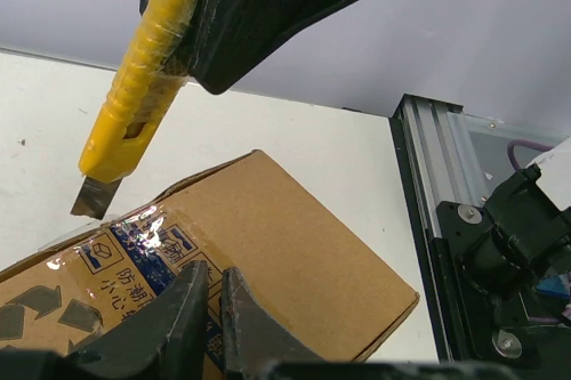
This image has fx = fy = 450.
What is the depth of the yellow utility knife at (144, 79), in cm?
13.6
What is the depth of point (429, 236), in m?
0.518
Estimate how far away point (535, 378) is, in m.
0.423
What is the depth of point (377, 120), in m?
0.626
